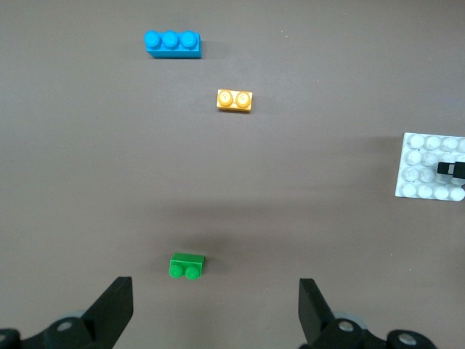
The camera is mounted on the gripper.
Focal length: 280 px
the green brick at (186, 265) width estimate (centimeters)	6.3
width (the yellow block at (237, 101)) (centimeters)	3.3
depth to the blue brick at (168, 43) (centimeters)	47.8
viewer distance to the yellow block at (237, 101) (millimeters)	496
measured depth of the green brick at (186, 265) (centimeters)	54.5
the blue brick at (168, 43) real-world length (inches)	3.7
